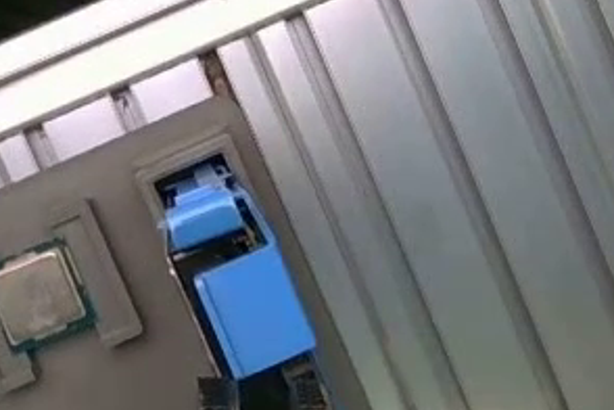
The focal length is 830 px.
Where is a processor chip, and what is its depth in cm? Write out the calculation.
Location: (40, 306)
Edges: (20, 255), (53, 335)
Size in pixels = √((53 − 20)² + (335 − 255)²) = 87 px
True size ≈ 3.4 cm
Distance = focal length × true size / size in pixels = 830 × 3.4 / 87 = 32.4 cm
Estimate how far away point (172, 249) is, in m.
0.191
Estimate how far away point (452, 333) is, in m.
0.352
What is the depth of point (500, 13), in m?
0.353
